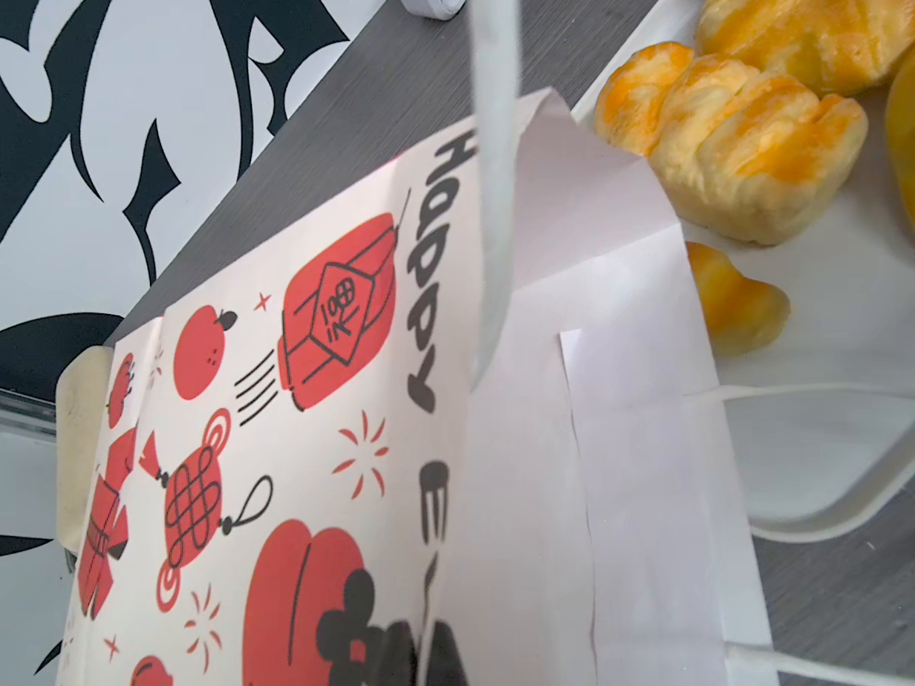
how long is the bread at 749,147 actually, not in the image Answer: Around 10.9 cm long.
Taking depth into account, what's the distance between the tray at 829,451 and the bread at 749,147? Answer: Roughly 11.8 cm.
Is it the tray or the paper bag at 274,478 that's closer to the camera? Answer: Going with the paper bag.
